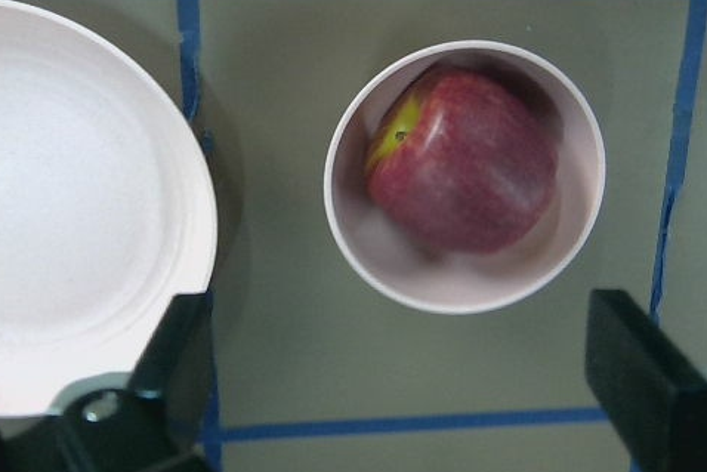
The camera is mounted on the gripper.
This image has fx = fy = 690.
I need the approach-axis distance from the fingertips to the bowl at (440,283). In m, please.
0.149 m
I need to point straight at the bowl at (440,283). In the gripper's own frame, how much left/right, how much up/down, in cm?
Right by 2.7 cm / down by 5.4 cm
